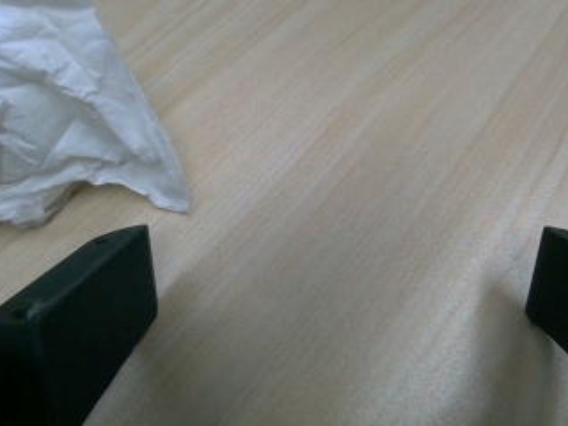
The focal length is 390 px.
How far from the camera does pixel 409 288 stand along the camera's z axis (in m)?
0.100

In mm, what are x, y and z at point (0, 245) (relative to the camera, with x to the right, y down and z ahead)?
(-78, 9, 110)

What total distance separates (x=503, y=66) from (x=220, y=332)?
0.428ft

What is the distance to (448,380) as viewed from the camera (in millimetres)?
89

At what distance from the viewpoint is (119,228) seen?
11.1 centimetres

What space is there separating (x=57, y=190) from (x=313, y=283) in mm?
73

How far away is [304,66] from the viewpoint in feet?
0.449

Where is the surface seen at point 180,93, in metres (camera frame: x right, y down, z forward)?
(-0.035, -0.041, 0.134)

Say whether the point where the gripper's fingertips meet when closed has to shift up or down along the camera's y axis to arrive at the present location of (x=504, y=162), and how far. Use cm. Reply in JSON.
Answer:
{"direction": "up", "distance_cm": 2.3}

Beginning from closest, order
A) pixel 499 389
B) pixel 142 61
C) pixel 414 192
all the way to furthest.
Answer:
pixel 499 389 → pixel 414 192 → pixel 142 61

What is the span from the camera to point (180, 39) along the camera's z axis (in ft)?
0.479

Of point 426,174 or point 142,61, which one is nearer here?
point 426,174

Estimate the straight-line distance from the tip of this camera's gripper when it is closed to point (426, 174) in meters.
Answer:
0.033

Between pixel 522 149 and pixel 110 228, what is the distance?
127 millimetres

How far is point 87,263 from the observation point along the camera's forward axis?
0.221 ft

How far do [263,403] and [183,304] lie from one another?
32 mm

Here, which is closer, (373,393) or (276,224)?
(373,393)

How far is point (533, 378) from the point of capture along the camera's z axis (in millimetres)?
88

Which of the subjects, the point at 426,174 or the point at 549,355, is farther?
the point at 426,174

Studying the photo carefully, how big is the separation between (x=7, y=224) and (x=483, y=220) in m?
0.135

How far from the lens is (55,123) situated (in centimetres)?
9.6

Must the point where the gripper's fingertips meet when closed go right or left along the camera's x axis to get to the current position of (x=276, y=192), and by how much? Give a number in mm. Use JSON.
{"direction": "left", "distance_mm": 19}

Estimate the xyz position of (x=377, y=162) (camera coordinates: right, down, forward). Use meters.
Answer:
(0.029, -0.016, 0.117)

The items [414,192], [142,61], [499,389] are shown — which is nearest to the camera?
[499,389]

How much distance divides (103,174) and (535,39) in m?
0.157

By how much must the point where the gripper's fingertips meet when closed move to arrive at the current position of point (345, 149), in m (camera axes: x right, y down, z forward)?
(0.003, -0.027, 0.007)

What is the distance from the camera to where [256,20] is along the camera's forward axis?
5.87 inches
